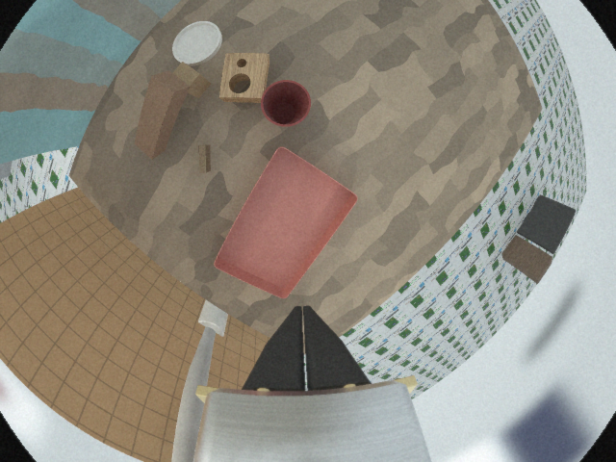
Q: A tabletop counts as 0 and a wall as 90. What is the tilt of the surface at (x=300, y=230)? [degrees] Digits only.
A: 0
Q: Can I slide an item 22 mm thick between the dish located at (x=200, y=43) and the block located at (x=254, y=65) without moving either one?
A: yes
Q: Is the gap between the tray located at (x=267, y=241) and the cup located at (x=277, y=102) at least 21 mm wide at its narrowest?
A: yes
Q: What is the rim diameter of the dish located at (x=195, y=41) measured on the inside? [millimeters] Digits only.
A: 91
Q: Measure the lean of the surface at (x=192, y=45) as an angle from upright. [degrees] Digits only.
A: 90
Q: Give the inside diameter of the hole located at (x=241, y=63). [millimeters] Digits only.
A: 17
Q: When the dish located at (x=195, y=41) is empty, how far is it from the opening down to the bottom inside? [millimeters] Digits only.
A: 11
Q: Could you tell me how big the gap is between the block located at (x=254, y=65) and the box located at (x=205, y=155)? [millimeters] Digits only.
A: 86
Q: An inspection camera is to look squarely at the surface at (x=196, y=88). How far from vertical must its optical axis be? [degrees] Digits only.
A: 90
